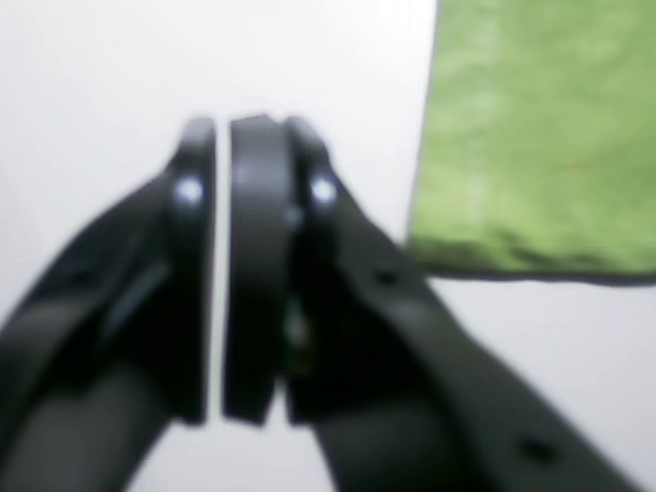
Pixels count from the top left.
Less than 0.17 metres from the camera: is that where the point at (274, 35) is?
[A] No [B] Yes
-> A
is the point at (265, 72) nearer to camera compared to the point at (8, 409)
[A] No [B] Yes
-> A
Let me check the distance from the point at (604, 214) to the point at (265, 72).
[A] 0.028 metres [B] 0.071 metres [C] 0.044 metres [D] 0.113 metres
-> D
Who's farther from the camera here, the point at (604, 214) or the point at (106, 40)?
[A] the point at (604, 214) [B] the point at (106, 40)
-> B
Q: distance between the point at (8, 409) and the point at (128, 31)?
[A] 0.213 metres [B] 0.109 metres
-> A
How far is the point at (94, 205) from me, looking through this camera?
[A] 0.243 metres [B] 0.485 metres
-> A
